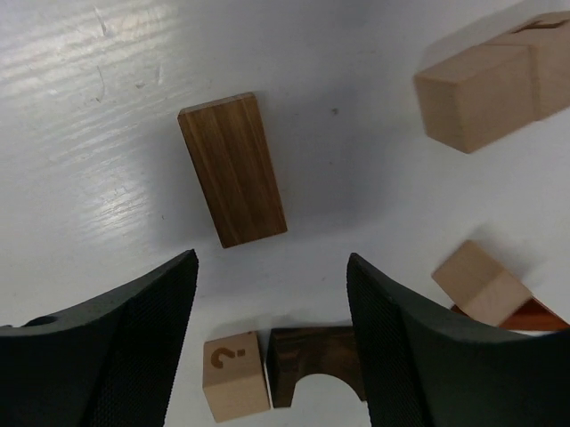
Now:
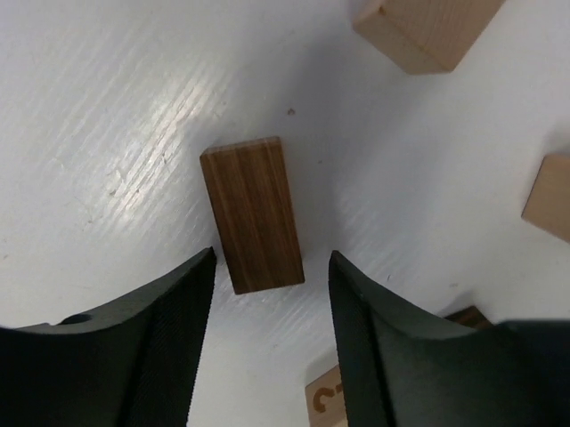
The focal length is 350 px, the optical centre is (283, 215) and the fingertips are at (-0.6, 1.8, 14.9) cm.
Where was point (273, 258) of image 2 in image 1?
[257, 210]
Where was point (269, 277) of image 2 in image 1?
[254, 228]
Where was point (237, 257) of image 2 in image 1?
[222, 214]
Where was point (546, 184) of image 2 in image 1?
[460, 260]
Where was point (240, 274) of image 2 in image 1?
[226, 229]
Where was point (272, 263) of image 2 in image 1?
[255, 215]
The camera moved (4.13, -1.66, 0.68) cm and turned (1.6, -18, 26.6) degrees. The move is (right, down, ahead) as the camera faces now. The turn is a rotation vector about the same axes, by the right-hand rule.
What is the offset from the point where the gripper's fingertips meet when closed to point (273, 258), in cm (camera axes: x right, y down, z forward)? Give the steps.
Same point in image 1: (257, 210)
Lens distortion: small
With the camera's turn undone = (257, 210) rotated by (-1.6, 18, -26.6) degrees = (367, 206)
Parallax in x = 367 - 273 = 94 px
Pixels from centre = 367 - 283 = 84 px
Depth = (focal length × move right - pixels from centre × move ahead) / parallax = (350 × 4.13 - 84 × 0.68) / 94 = (1445.5 - 57.12) / 94 = 1388.38 / 94 = 14.8 cm
Right of the camera = (x - centre x) × depth / focal length = (273 - 283) × 14.8 / 350 = -0.4 cm
Down from the camera = (y - centre y) × depth / focal length = (258 - 215) × 14.8 / 350 = 1.8 cm
Offset = (right, down, depth) - fingertips = (-0.4, 1.8, 14.8) - (-0.6, 1.8, 14.9) = (0.2, 0.0, -0.1) cm
Is that point where the fingertips would close? yes
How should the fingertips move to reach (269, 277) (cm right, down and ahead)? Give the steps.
Same point in image 1: (254, 228)
Lens distortion: small
With the camera's turn undone = (254, 228) rotated by (-1.6, 18, -26.6) degrees = (373, 224)
Parallax in x = 373 - 269 = 104 px
Pixels from centre = 373 - 283 = 90 px
Depth = (focal length × move right - pixels from centre × move ahead) / parallax = (350 × 4.13 - 90 × 0.68) / 104 = (1445.5 - 61.2) / 104 = 1384.3 / 104 = 13.3 cm
Right of the camera = (x - centre x) × depth / focal length = (269 - 283) × 13.3 / 350 = -0.5 cm
Down from the camera = (y - centre y) × depth / focal length = (277 - 215) × 13.3 / 350 = 2.4 cm
Offset = (right, down, depth) - fingertips = (-0.5, 2.4, 13.3) - (-0.6, 1.8, 14.9) = (0.1, 0.6, -1.6) cm
Is that point where the fingertips would close? yes
